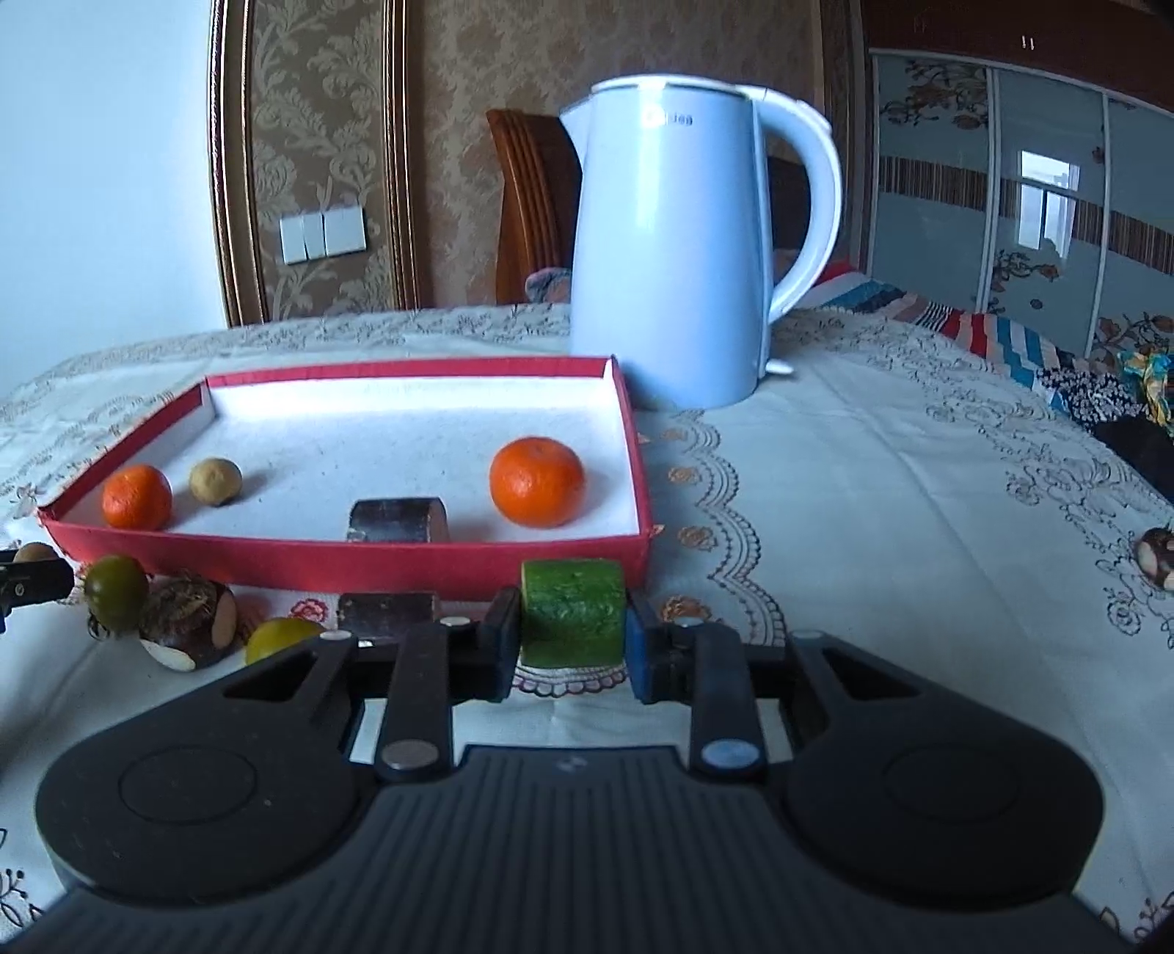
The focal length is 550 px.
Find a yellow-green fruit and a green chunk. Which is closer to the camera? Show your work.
Yellow-green fruit: pixel (263, 637), depth ≈ 15.0 cm
Green chunk: pixel (572, 601), depth ≈ 12.6 cm
Comparison: 12.6 < 15.0
Answer: green chunk
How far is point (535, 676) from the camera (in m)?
0.174
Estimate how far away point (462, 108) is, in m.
1.045
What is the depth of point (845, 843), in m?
0.038
